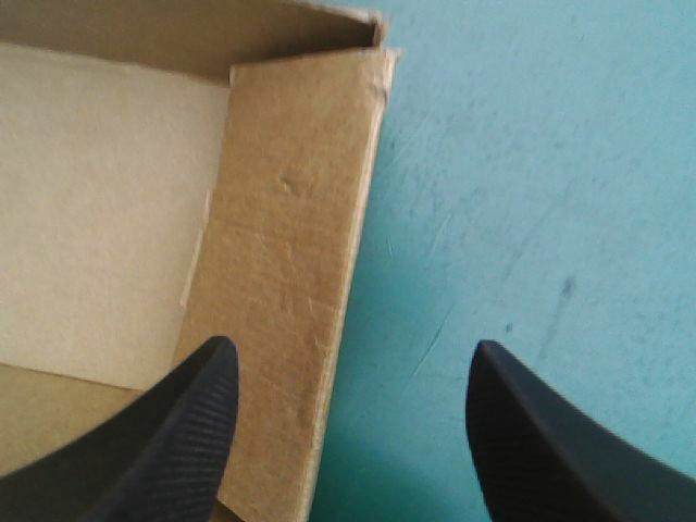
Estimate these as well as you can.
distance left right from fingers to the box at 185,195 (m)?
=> 0.088 m to the left.
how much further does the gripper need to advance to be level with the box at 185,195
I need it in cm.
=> Approx. 17.2 cm.
